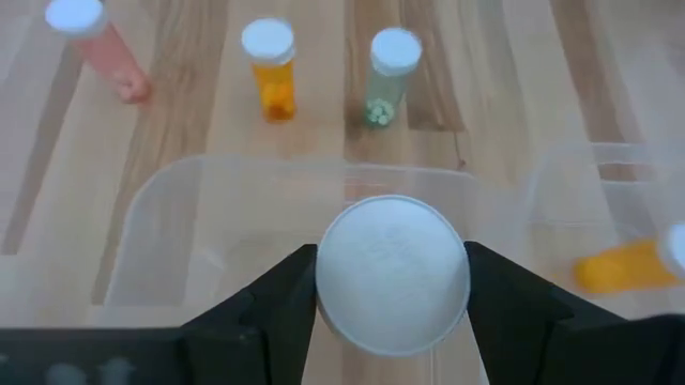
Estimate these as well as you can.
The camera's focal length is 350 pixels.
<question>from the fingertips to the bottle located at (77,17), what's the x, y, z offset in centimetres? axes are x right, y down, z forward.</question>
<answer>(-14.3, -10.6, 6.0)</answer>
